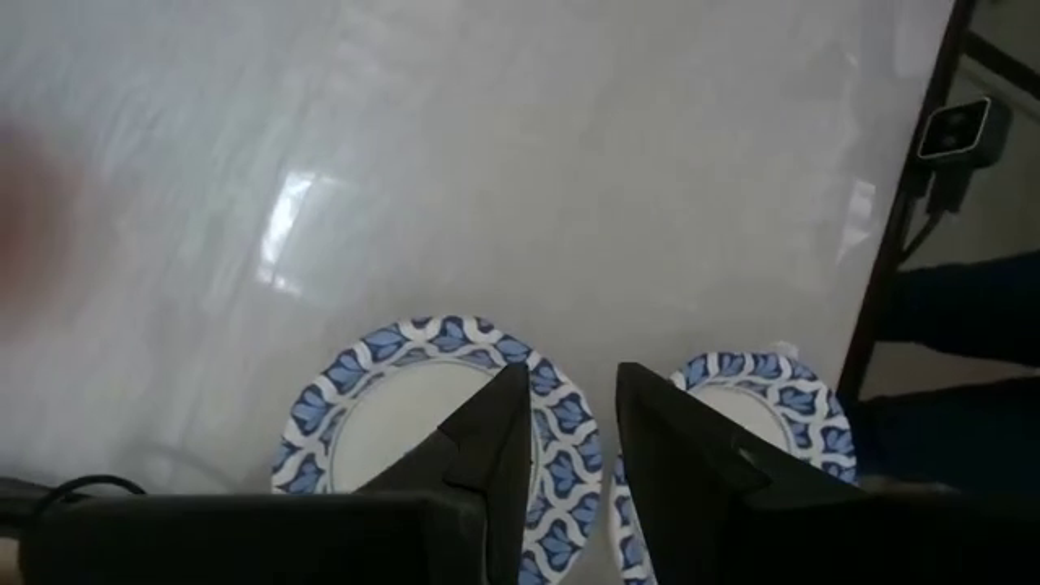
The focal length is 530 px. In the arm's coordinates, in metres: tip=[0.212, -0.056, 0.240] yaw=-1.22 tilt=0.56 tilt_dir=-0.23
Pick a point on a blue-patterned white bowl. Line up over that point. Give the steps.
Blue-patterned white bowl: at (457, 340)
Where the gripper would land: (424, 368)
Error right in the image ~ 0.015 m
Error up in the image ~ 0.016 m
Image right, in the arm's axes = (cos(yaw), sin(yaw)) = (cos(-1.22), sin(-1.22)) = (0.344, -0.939)
Image up, in the arm's axes = (-sin(yaw), cos(yaw)) = (0.939, 0.344)
Move = error right * image right + error up * image up = 0.015 * (0.344, -0.939) + 0.016 * (0.939, 0.344) = (0.020, -0.009) m
New position = tip + move = (0.212, -0.056) + (0.020, -0.009) = (0.232, -0.065) m
Distance to move = sqrt(0.020**2 + (-0.009)**2) = 0.022 m
Already lined up (within 0.02 m)? 0.022 >= 0.02, so no
